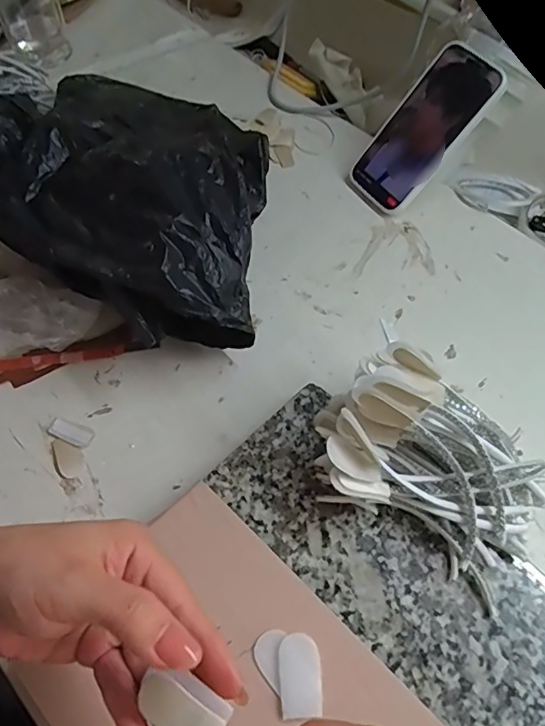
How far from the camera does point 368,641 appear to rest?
32.9cm

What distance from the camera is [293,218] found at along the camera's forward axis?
1.849 feet

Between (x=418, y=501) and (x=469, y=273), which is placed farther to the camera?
(x=469, y=273)

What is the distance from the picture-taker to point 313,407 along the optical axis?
415 millimetres

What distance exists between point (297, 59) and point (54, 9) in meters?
0.341

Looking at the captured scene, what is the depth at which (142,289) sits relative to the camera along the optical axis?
0.378m

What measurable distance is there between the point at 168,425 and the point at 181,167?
8.28 inches

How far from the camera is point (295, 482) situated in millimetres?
381

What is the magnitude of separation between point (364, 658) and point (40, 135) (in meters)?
0.466

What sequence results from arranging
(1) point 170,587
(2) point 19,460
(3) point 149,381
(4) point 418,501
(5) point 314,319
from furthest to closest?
(5) point 314,319 → (3) point 149,381 → (2) point 19,460 → (4) point 418,501 → (1) point 170,587

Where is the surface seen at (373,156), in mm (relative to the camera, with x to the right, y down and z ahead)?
(113, -231, 579)

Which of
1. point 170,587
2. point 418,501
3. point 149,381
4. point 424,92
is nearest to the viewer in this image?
point 170,587

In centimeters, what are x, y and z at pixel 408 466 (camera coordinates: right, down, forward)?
(9.3, 7.1, 35.5)

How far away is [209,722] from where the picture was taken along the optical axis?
21.2 cm

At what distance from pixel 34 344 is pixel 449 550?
0.360 metres

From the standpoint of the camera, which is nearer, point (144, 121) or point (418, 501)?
point (418, 501)

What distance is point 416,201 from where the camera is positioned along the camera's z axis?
1.887ft

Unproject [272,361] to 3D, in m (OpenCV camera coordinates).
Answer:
(0.000, -0.002, 0.464)

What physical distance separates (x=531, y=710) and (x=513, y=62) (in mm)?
553

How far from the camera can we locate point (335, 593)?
34.3 cm

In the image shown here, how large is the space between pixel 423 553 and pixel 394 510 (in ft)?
0.112

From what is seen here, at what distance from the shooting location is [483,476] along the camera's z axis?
34.7 cm

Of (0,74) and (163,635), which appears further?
(0,74)
